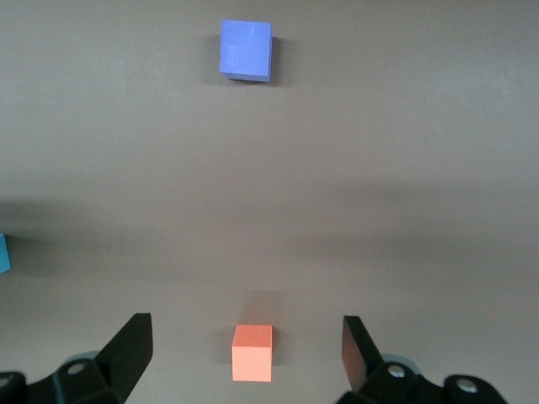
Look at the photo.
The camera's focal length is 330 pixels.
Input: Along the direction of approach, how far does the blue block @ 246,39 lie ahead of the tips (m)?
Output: 0.257 meters from the fingertips.
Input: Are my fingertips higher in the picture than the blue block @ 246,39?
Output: No.
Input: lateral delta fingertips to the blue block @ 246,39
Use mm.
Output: About 17 millimeters left.
